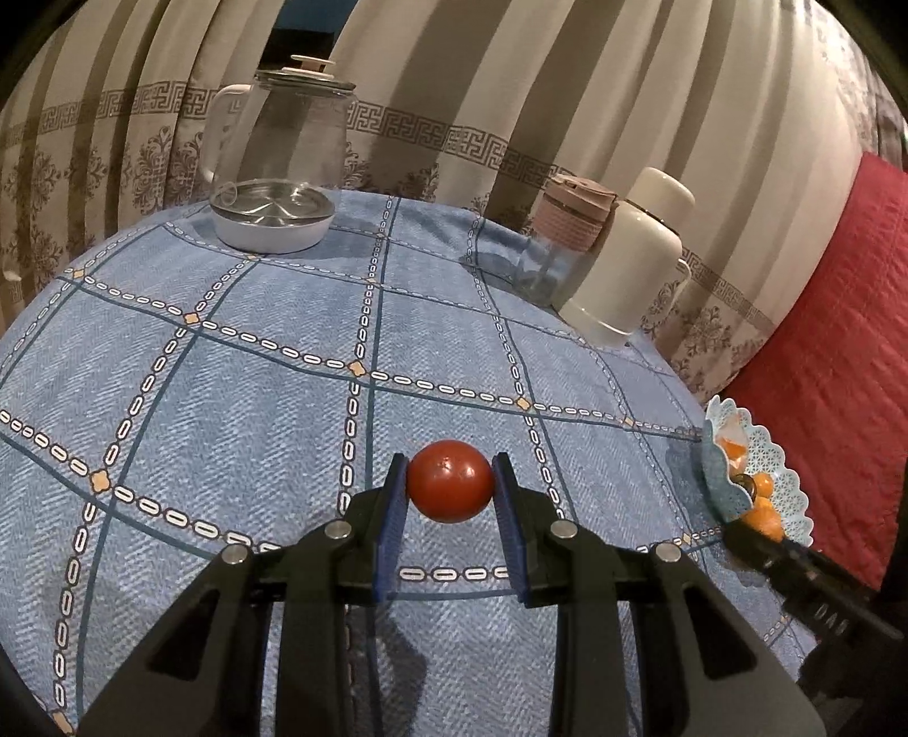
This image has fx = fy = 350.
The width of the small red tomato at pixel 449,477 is 0.029 m.
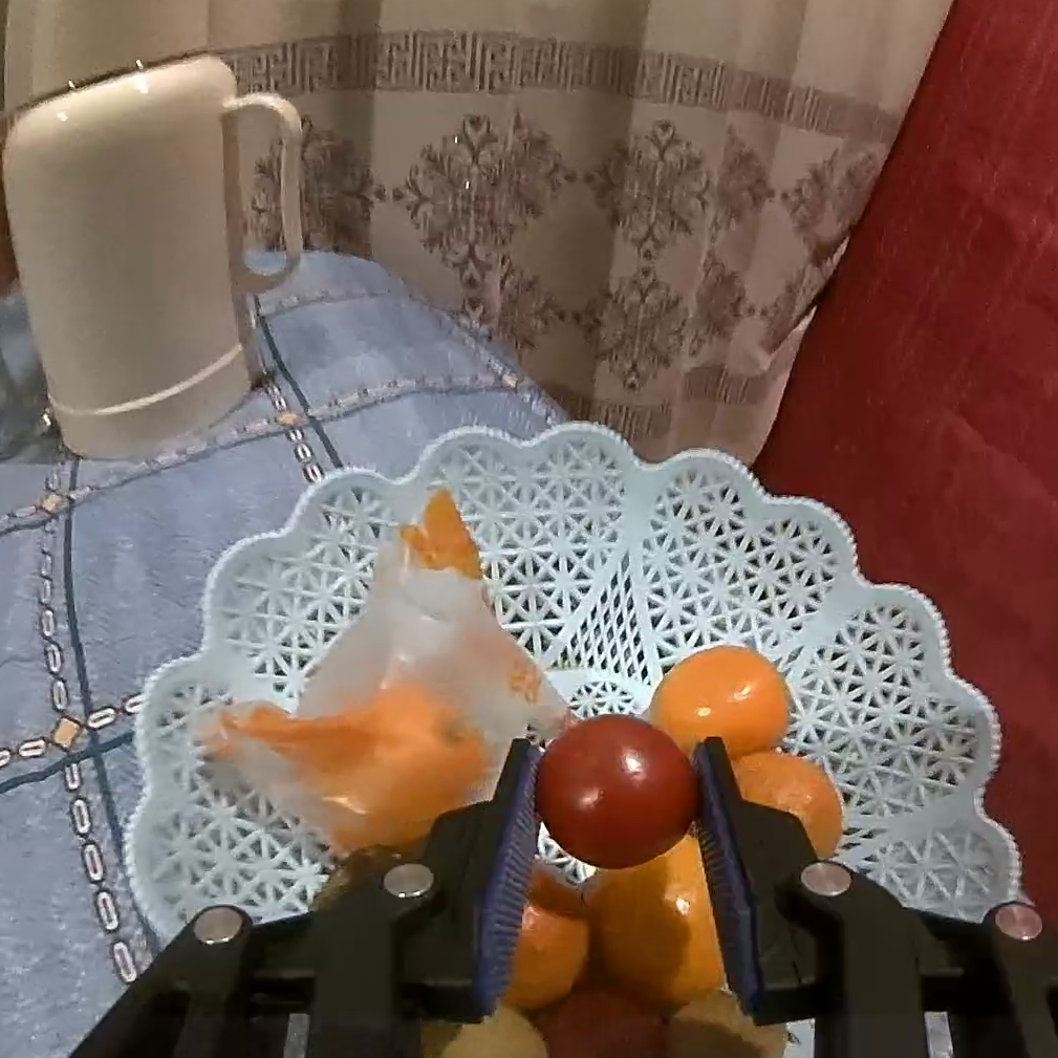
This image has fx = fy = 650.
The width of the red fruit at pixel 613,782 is 0.028 m.
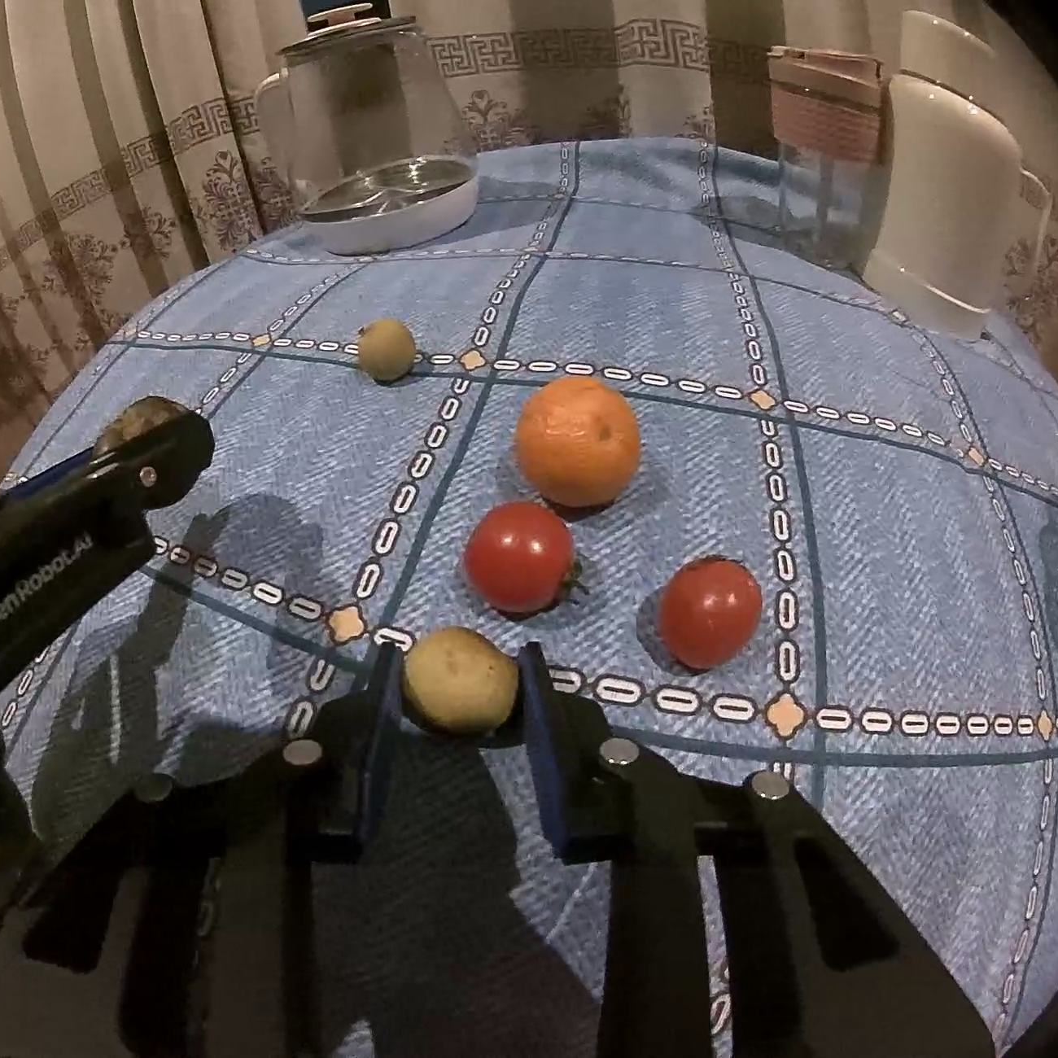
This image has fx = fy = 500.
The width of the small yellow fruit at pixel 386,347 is 0.025 m.
